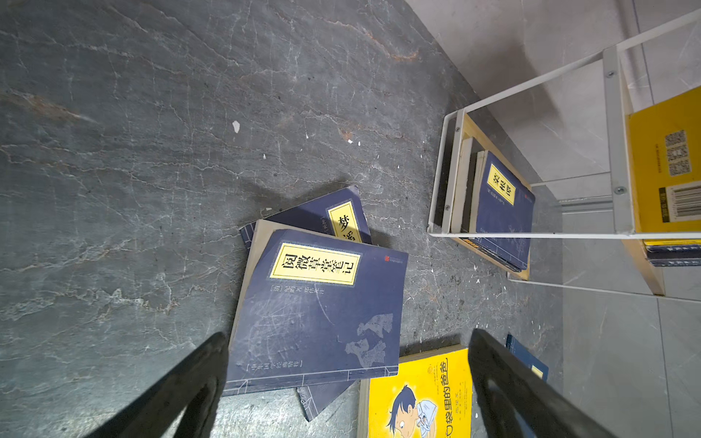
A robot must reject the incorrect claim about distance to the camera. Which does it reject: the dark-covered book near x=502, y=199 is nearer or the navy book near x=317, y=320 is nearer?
the dark-covered book is nearer
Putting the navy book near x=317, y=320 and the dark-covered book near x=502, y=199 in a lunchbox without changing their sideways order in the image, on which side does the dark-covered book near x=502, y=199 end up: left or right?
right
